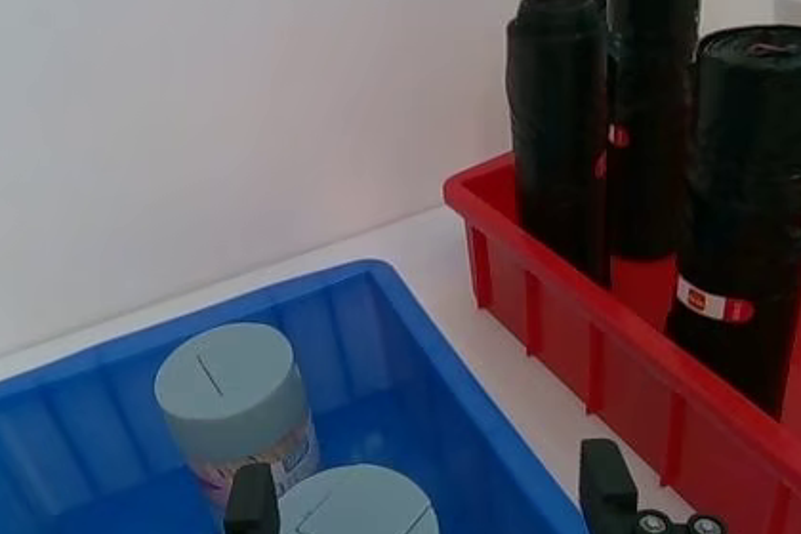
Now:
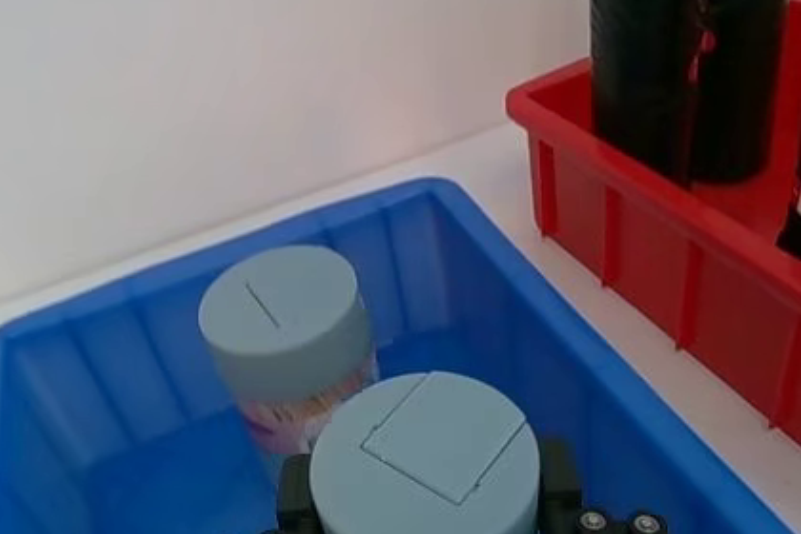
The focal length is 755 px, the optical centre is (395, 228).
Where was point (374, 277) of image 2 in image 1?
[319, 347]
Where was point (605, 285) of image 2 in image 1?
[530, 354]
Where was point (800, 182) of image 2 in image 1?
[677, 271]
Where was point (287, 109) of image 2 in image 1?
[251, 189]
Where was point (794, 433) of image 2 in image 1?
[681, 491]
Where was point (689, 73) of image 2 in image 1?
[596, 170]
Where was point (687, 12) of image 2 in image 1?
[590, 121]
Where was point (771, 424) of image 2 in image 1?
[663, 482]
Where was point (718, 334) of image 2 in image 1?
[619, 402]
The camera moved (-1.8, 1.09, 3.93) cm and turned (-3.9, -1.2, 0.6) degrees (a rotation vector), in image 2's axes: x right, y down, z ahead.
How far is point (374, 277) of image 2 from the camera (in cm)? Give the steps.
In image 1: (319, 347)
Lens distortion: small
Corrected for the turn = (319, 347) rotated by (3.9, 1.2, -0.6) degrees = (336, 295)
Shift in x = 336 - 374 = -38 px
Pixels from centre = 336 - 395 = -59 px
Depth = (focal length * move right - pixels from centre * move ahead) / shift = (755 * (-1.8) - (-59) * 3.93) / (-38) = (-1359 - (-231.87)) / (-38) = -1127.13 / (-38) = 29.7 cm
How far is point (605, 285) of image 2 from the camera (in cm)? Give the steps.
In image 1: (530, 354)
Lens distortion: small
Corrected for the turn = (530, 354) rotated by (3.9, 1.2, -0.6) degrees = (546, 301)
Shift in x = 546 - 605 = -59 px
Pixels from centre = 546 - 395 = 151 px
Depth = (focal length * move right - pixels from centre * move ahead) / shift = (755 * (-1.8) - 151 * 3.93) / (-59) = (-1359 - 593.43) / (-59) = -1952.43 / (-59) = 33.1 cm
